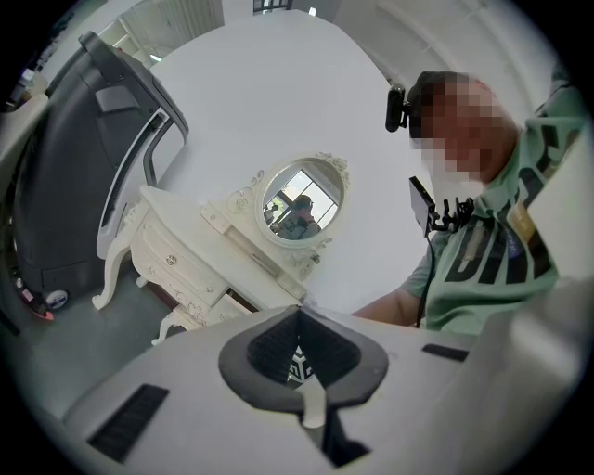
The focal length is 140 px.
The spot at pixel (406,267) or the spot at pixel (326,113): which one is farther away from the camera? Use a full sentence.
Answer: Of the spot at pixel (406,267) and the spot at pixel (326,113), the one farther from the camera is the spot at pixel (406,267).
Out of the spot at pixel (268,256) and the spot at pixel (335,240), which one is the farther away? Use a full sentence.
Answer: Of the spot at pixel (268,256) and the spot at pixel (335,240), the more remote from the camera is the spot at pixel (335,240).
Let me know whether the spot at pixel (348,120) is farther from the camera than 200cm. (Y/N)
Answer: N.
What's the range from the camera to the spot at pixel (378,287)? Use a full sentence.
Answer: Seen from the camera, the spot at pixel (378,287) lies at a depth of 103.7cm.
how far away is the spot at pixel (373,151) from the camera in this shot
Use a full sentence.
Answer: The camera's distance to the spot at pixel (373,151) comes out to 90.9cm.
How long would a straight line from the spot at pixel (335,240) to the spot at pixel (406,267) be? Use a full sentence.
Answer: The 3D distance between the spot at pixel (335,240) and the spot at pixel (406,267) comes to 84.9cm.
